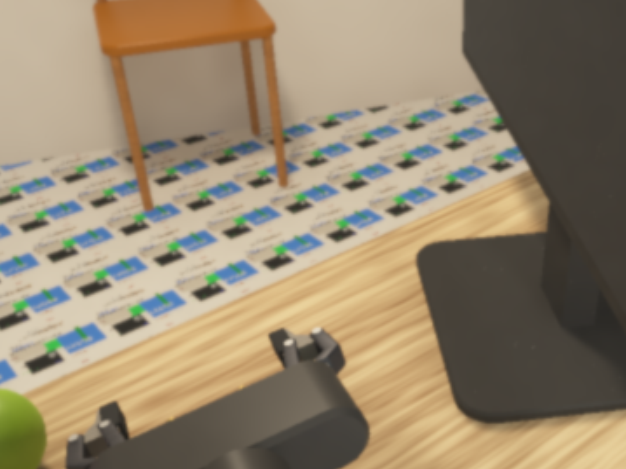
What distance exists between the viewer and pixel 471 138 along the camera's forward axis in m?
2.64

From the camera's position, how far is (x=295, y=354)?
1.322 feet

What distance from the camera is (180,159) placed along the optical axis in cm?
264.0

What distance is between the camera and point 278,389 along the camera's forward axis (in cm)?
36.7

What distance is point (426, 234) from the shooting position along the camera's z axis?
73.9 cm
